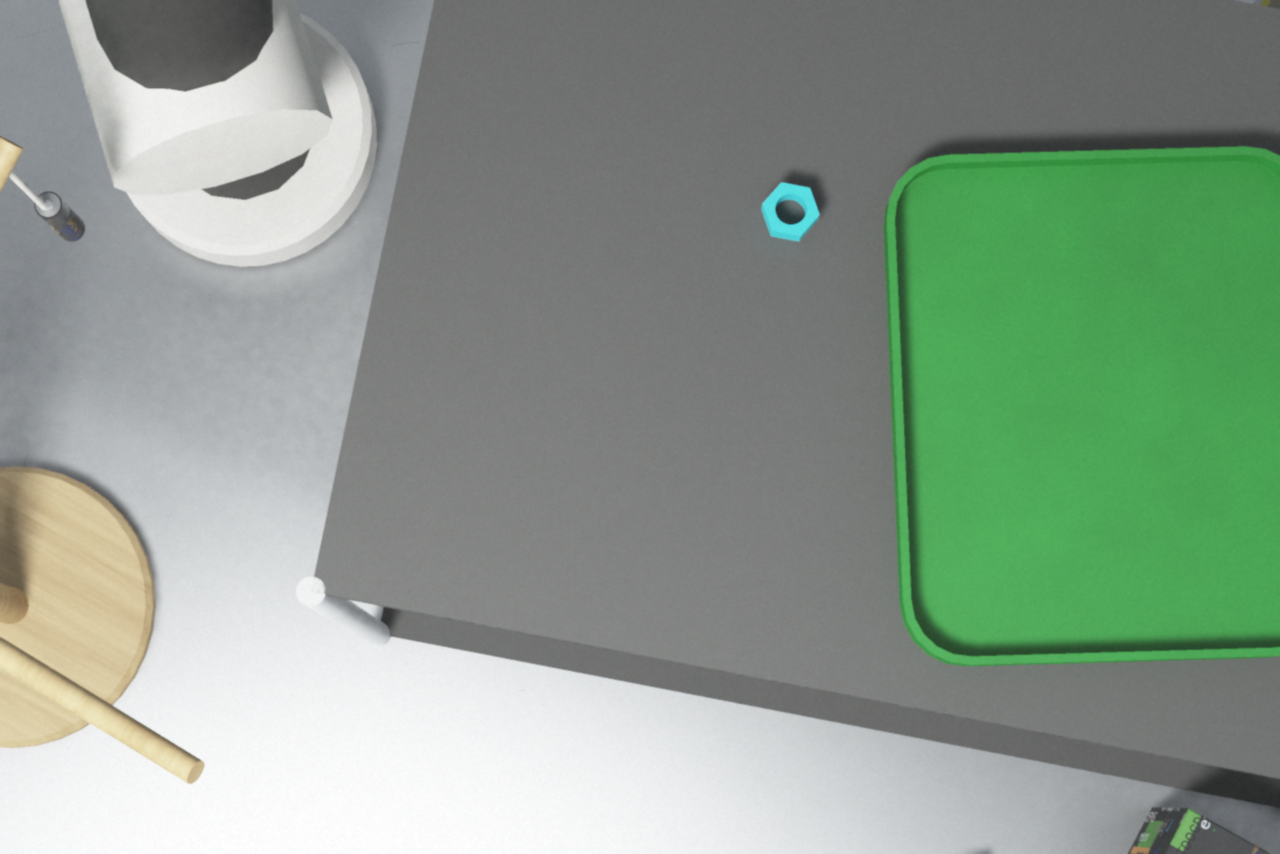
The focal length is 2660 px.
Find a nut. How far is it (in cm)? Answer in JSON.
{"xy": [795, 195], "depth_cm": 102.5}
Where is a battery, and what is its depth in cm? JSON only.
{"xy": [61, 217], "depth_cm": 101.7}
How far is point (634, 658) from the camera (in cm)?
127.9
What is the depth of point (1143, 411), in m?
1.020
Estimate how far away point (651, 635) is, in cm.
101.1
